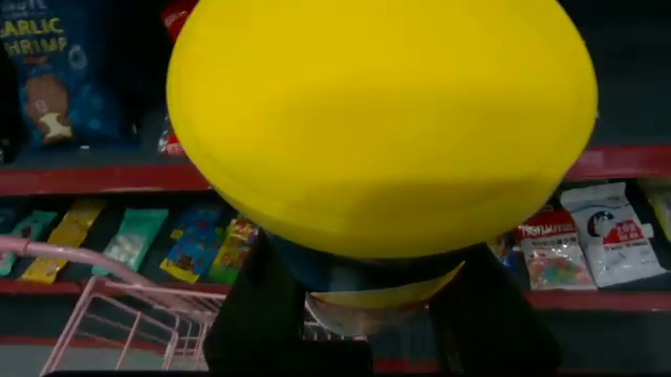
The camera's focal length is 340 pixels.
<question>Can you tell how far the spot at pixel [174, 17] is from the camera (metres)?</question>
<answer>about 0.51 meters</answer>
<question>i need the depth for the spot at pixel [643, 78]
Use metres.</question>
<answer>about 0.45 meters</answer>
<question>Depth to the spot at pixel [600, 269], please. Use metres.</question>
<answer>about 0.69 meters</answer>
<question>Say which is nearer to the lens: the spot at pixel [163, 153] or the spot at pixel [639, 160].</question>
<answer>the spot at pixel [639, 160]</answer>
